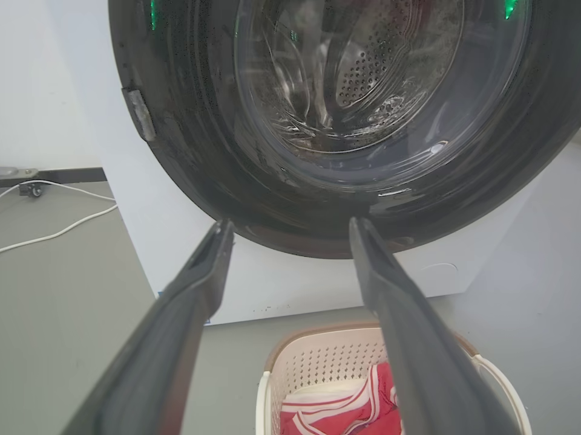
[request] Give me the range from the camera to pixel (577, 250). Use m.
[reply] It's 0.797 m away.
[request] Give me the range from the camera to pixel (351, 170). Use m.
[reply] It's 0.415 m away.
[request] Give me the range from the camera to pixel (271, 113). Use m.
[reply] It's 0.354 m away.
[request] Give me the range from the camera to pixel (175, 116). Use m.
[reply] It's 0.288 m away.
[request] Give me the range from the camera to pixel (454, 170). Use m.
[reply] It's 0.395 m away.
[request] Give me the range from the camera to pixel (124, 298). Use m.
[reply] It's 0.683 m away.
